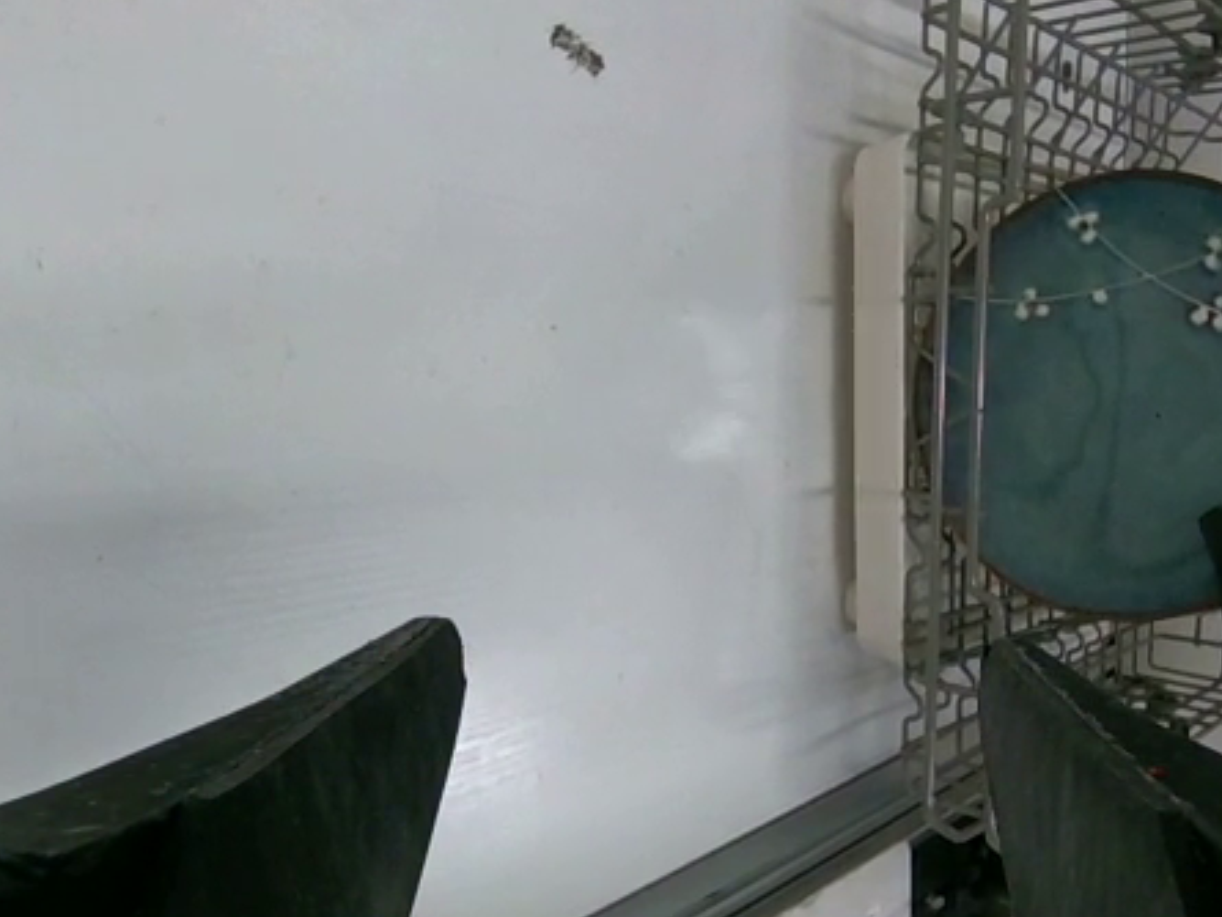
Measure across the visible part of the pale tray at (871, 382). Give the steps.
True size ≈ 27.4 cm
Opposite edges: (881, 144), (881, 654)
Apparent size = 654 - 144 = 510 px
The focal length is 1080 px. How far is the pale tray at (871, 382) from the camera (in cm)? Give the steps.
Distance from the camera = focal length * true size / apparent size = 1080 * 27.4 / 510 = 58.0 cm
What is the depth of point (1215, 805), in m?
0.085
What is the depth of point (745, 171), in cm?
53.4
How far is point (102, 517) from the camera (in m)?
0.332
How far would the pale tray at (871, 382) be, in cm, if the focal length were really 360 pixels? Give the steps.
Distance from the camera = focal length * true size / apparent size = 360 * 27.4 / 510 = 19.3 cm
